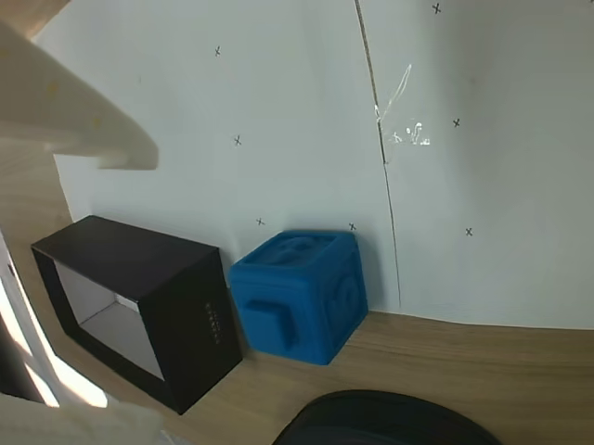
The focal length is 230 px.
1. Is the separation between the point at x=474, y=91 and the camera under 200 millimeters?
yes
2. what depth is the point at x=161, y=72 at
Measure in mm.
Roughly 198 millimeters.
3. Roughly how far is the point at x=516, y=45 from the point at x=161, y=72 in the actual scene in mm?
Looks like 246 millimeters.
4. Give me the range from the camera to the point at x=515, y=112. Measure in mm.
It's about 119 millimeters away.
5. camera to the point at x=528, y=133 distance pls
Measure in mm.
Roughly 120 millimeters.
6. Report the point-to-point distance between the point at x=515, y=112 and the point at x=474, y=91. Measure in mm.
~24 millimeters
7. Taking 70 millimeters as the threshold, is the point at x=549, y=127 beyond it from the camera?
yes
